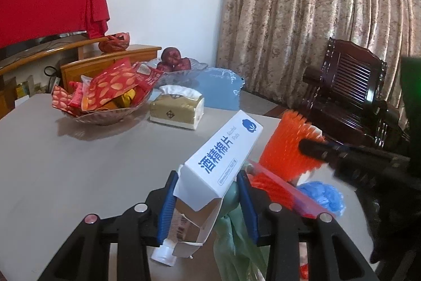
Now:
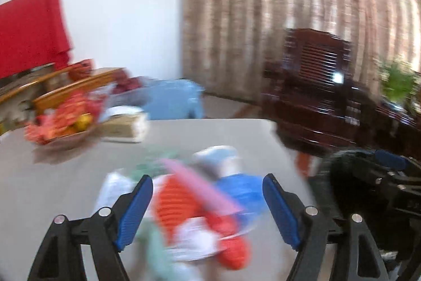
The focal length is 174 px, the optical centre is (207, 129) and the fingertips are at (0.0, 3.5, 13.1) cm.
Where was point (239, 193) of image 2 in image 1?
[323, 202]
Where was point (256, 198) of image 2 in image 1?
[333, 208]
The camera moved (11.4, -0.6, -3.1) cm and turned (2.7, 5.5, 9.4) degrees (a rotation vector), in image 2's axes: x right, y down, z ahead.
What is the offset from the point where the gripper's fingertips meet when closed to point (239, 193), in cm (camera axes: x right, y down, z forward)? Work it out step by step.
Same point in image 1: (323, 202)
Lens distortion: too large to triangulate
Depth ~ 24.1 cm
Right of the camera ~ 4.7 cm
Down from the camera ~ 9.5 cm
From the fingertips = (right, down, depth) - fingertips = (4.7, 9.5, 24.1) - (0.0, 3.5, 13.1) = (4.7, 6.0, 11.0) cm
Between the fingers? no
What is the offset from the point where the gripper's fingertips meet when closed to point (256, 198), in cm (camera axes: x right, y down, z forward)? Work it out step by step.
Same point in image 1: (333, 208)
Lens distortion: too large to triangulate
Depth ~ 23.5 cm
Right of the camera ~ 7.1 cm
Down from the camera ~ 10.2 cm
From the fingertips = (right, down, depth) - fingertips = (7.1, 10.2, 23.5) - (0.0, 3.5, 13.1) = (7.1, 6.7, 10.4) cm
Between the fingers? no
